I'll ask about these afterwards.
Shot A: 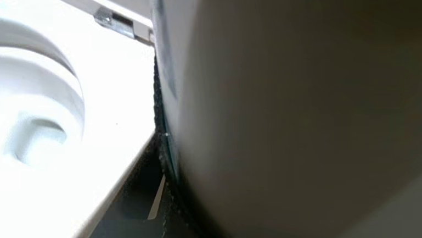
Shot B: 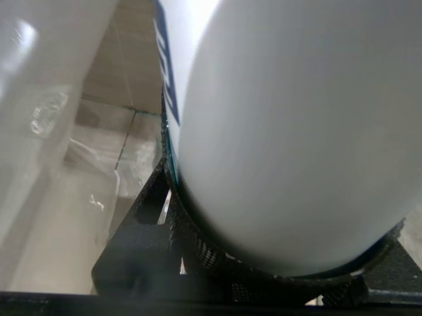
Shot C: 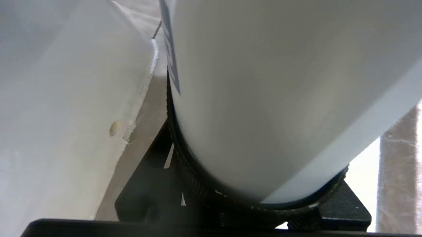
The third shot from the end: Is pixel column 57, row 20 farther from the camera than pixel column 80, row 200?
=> Yes.
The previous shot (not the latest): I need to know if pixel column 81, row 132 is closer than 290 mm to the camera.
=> No.
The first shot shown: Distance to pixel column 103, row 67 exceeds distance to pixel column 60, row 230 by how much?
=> Pixel column 103, row 67 sits 61 mm further back.
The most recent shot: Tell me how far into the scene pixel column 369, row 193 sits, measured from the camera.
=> 225 mm from the camera.
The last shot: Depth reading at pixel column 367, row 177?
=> Maybe 230 mm.
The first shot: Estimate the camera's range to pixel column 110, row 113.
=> About 420 mm.
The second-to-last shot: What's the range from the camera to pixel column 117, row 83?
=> The camera is 581 mm from pixel column 117, row 83.
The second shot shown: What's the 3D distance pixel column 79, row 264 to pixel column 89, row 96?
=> Around 346 mm, point to point.
